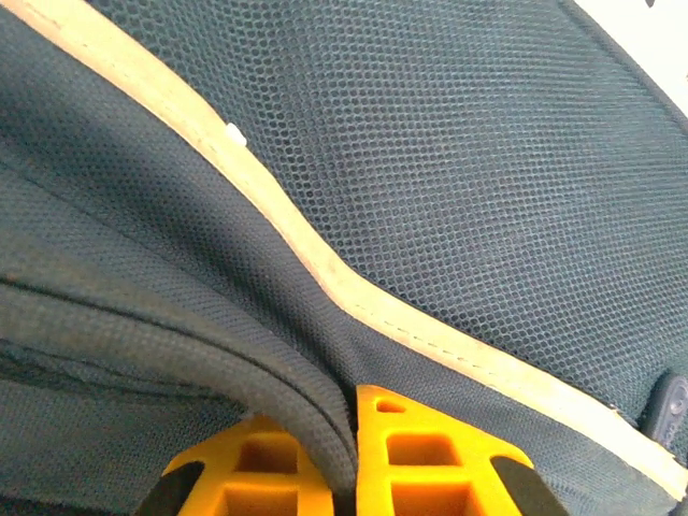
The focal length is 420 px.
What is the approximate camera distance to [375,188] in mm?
97

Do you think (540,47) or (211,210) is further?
(540,47)

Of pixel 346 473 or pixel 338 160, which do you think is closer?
pixel 346 473

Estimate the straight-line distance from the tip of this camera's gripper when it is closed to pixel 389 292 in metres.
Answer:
0.03

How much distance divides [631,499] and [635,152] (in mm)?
102

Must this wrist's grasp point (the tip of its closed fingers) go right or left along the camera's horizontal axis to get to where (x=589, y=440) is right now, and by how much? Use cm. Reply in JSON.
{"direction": "right", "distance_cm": 6.3}

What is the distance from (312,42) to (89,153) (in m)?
0.05

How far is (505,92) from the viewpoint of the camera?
11.1 centimetres

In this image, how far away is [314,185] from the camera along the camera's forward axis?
0.309 ft

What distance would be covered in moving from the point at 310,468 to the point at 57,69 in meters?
0.08

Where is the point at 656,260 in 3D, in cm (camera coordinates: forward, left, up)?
(12.4, -9.4, -0.1)

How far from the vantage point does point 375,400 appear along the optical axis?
84mm

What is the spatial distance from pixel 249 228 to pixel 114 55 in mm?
39

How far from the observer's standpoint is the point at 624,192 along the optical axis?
12.5cm

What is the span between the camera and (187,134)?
0.08 m

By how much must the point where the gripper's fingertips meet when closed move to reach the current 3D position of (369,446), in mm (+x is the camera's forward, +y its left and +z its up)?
(-26, -3, 4)

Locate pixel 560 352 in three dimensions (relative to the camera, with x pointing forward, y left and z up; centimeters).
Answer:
(10.8, -5.7, -2.4)

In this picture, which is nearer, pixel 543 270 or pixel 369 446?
pixel 369 446

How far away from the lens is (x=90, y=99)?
7.2cm

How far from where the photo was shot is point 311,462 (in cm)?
6.3

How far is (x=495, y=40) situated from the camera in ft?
0.37

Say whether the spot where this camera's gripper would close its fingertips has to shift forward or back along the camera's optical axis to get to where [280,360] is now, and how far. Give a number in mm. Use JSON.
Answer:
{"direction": "back", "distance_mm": 28}

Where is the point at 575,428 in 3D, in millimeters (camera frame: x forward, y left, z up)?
(107, -60, -43)

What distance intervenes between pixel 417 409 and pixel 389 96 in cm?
6.9

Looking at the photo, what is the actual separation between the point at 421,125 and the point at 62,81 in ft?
0.24
